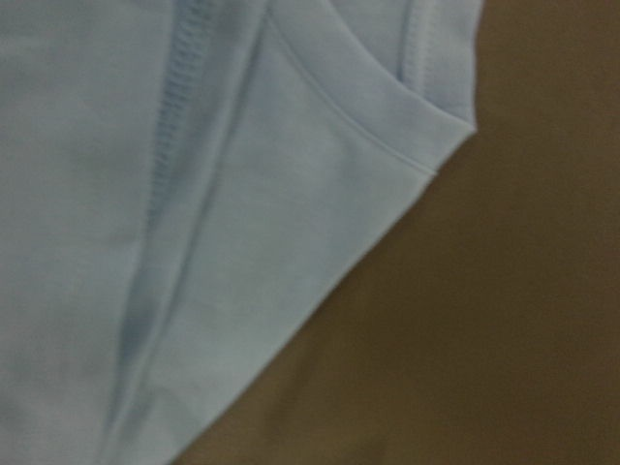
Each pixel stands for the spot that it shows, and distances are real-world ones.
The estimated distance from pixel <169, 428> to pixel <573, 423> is eighteen centimetres.
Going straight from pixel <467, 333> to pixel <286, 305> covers eight centimetres.
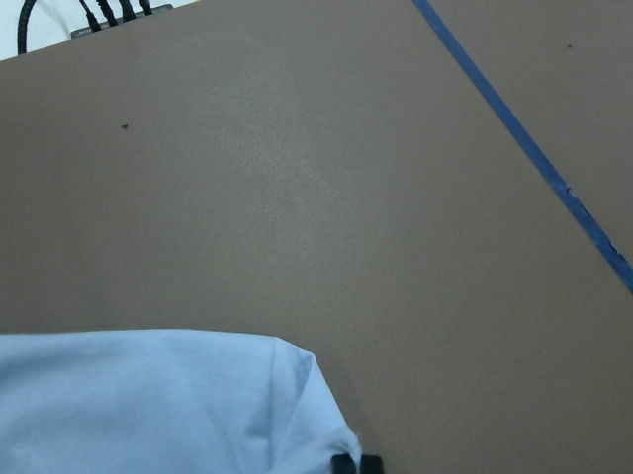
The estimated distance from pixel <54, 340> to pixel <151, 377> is five centimetres.
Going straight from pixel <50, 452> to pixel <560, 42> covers thirty-nine centimetres.
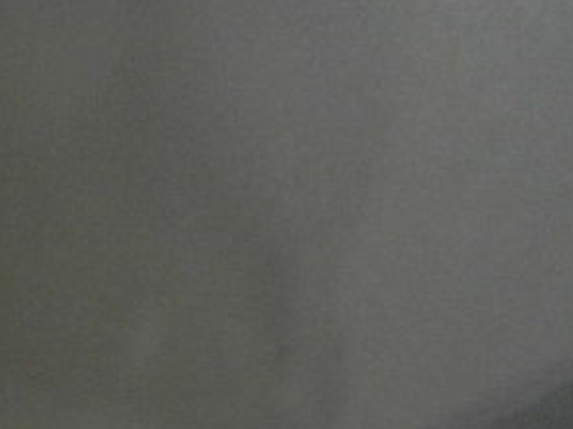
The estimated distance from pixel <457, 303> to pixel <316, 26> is seven centimetres.
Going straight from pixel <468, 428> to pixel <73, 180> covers ten centimetres.
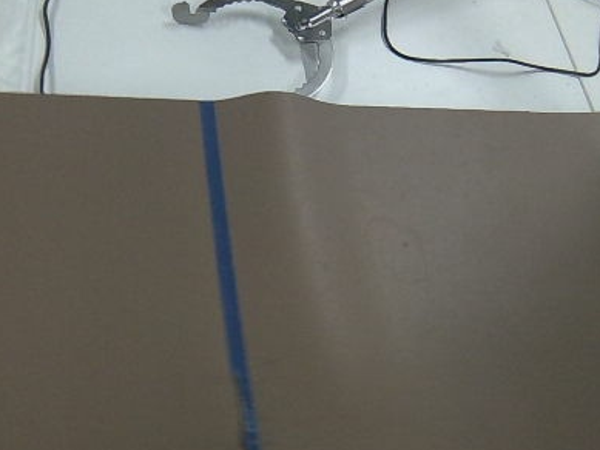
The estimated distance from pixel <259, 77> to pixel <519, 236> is thirty centimetres.
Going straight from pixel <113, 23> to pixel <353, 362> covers forty-three centimetres.
